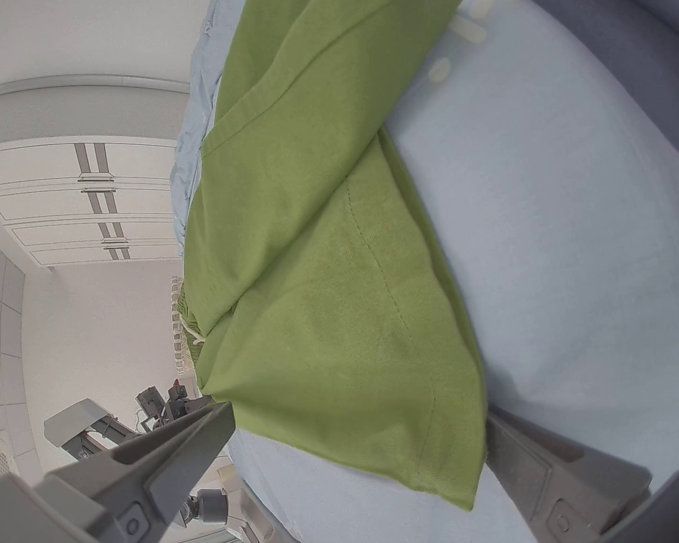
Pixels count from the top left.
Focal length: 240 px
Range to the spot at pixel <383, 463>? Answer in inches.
The depth is 3.3 inches.
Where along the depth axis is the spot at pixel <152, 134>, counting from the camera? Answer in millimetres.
About 1025 millimetres from the camera.
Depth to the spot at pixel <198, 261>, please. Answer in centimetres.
Roughly 21.4 centimetres.
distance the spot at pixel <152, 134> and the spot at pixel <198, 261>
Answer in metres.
1.405 metres or so.
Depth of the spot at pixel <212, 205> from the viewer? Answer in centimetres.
It's 16.8 centimetres away.
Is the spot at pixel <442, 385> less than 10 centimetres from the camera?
Yes
